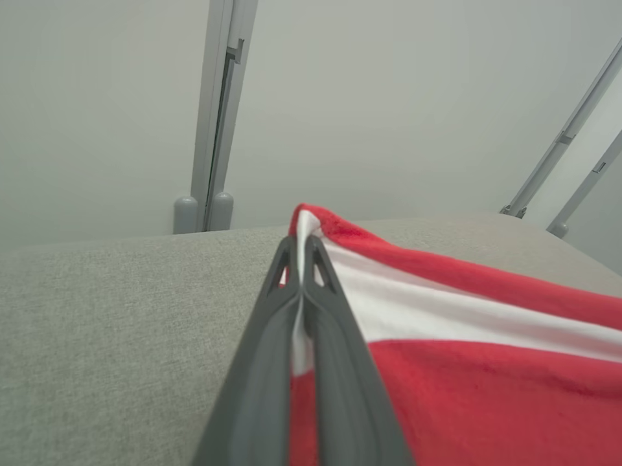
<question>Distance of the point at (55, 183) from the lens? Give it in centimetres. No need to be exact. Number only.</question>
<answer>44</answer>
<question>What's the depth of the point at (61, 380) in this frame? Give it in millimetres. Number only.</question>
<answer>155</answer>
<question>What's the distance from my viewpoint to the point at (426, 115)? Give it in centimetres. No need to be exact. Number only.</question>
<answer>71</answer>
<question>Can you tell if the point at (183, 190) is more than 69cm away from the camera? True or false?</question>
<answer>false</answer>
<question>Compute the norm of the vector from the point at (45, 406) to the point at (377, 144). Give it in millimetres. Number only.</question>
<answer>669</answer>
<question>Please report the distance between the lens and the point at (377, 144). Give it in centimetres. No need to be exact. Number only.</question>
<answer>69</answer>
